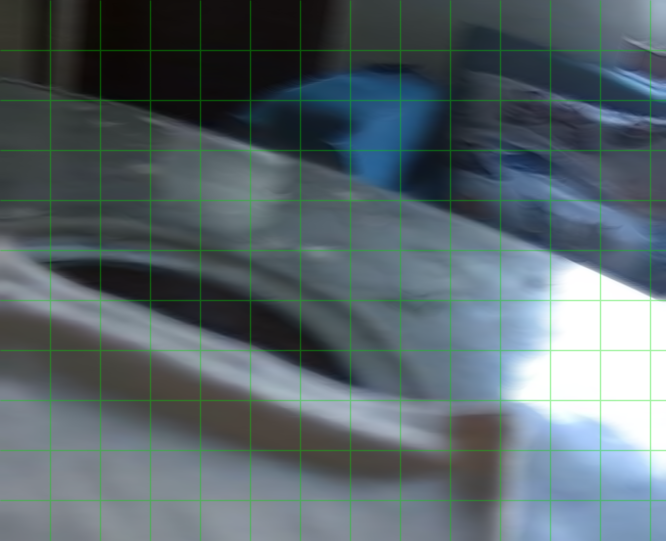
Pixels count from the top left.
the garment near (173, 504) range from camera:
24.4 cm
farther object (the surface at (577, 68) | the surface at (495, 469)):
the surface at (577, 68)
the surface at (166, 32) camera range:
243.2 cm
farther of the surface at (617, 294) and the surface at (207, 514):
the surface at (617, 294)
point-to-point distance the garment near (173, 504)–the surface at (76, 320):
11.0 cm
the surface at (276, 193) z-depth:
53.0 cm
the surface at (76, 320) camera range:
31.8 cm
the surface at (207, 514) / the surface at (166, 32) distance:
241.4 cm
